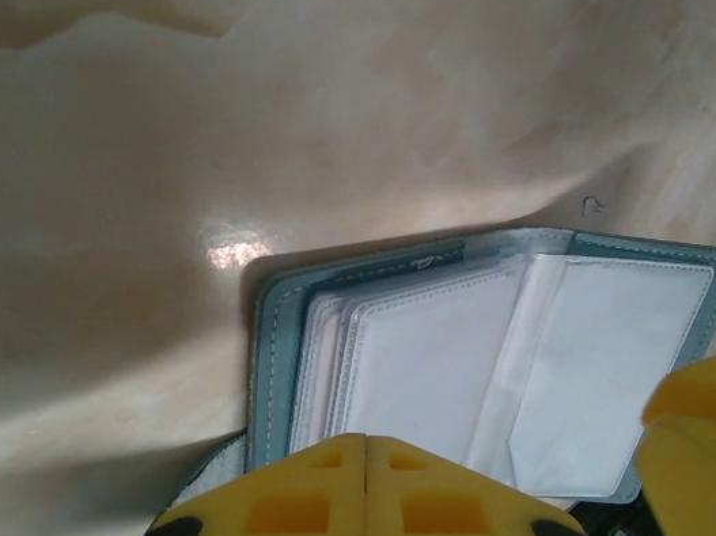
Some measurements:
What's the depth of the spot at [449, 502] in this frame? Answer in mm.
72 mm
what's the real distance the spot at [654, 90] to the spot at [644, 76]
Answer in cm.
1.0 cm
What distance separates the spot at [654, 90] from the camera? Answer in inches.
6.6 in
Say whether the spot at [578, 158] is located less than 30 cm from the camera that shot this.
Yes
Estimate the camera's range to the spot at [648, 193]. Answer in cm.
19.8 cm
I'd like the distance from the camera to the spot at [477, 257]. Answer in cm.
13.9 cm
